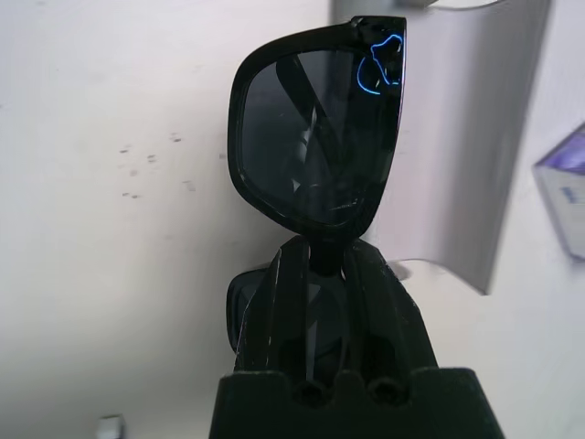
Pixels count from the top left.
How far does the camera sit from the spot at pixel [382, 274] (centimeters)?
10.2 centimeters
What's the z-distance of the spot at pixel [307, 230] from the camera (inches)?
4.8 inches
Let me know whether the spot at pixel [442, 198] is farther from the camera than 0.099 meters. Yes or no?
Yes
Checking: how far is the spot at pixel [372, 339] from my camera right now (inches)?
3.2 inches
